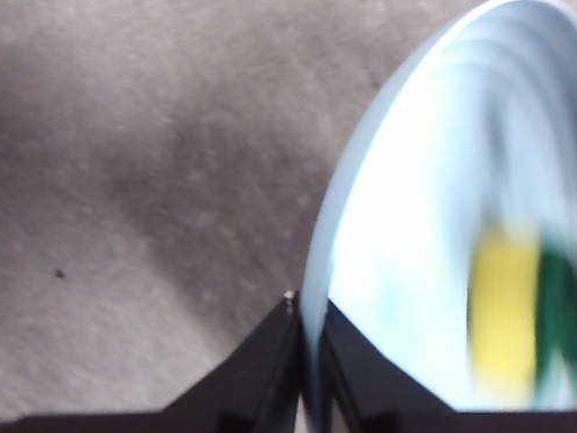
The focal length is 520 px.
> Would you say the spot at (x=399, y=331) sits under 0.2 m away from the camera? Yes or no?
yes
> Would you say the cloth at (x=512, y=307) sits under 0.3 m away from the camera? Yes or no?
yes
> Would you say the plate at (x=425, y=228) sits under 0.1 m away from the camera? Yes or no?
no
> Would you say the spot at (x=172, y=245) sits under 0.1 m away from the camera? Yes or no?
no
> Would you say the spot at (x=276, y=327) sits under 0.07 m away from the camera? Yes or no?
no
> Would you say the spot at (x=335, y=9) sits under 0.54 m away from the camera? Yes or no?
yes
